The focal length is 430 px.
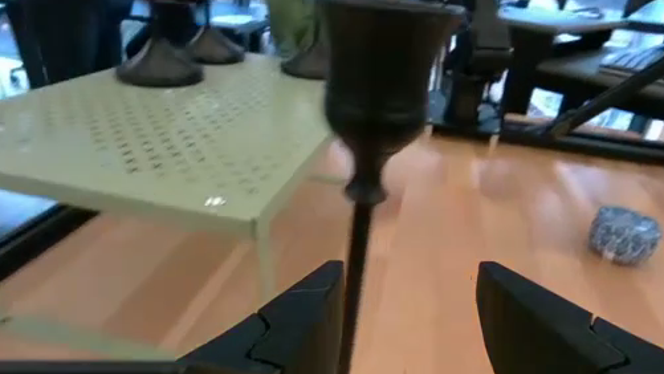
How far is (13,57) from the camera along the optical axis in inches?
135.31

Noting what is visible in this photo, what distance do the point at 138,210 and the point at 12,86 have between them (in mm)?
3716

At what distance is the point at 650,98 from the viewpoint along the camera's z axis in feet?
2.69

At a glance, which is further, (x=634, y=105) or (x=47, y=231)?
(x=634, y=105)

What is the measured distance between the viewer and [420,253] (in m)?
0.40

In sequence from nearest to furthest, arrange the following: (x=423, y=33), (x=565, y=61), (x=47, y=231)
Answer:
1. (x=423, y=33)
2. (x=47, y=231)
3. (x=565, y=61)

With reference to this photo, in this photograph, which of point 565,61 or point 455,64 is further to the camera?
point 565,61

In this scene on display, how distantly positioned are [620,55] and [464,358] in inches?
41.99

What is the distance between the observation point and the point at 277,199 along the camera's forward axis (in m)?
0.21

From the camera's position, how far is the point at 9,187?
0.22 meters

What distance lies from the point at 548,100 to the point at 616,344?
1074 mm

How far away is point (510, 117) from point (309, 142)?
0.60 metres

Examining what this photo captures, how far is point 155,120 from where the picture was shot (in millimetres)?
284

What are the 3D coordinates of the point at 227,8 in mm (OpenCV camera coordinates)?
(-517, -890, 2231)

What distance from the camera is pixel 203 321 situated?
312 mm

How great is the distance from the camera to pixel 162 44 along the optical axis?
371 mm

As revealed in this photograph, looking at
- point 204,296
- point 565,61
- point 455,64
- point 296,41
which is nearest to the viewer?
point 204,296

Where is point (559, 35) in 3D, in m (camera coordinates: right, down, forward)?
(0.573, -0.382, 1.041)

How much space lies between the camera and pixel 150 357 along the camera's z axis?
283mm

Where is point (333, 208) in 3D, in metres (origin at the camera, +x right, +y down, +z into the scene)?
(0.003, 0.024, 0.465)

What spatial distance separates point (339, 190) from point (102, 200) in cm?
31.9

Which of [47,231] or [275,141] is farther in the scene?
[47,231]

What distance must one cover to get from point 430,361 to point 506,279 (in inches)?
8.86
